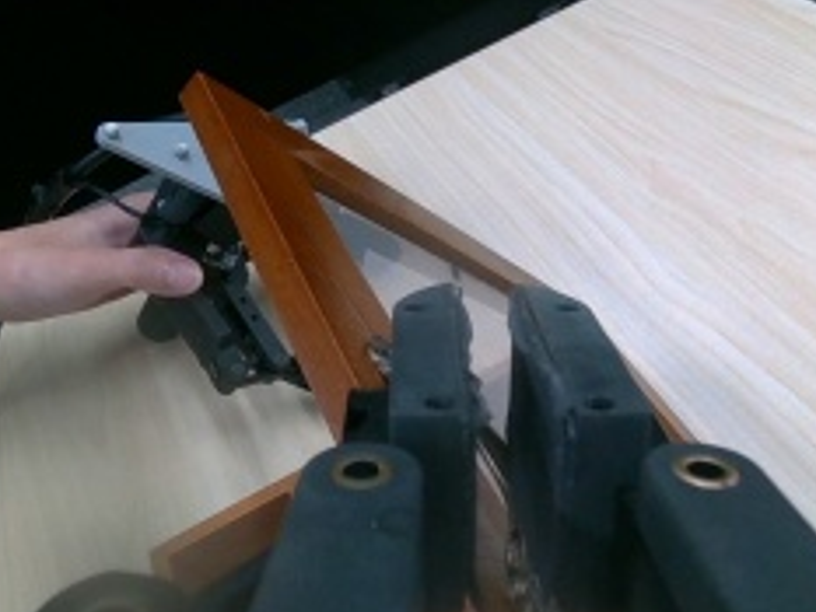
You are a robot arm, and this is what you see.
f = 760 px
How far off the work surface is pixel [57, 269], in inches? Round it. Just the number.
4

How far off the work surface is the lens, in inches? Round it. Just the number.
12

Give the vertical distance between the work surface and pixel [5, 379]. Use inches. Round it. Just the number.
0

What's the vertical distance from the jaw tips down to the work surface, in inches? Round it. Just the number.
9

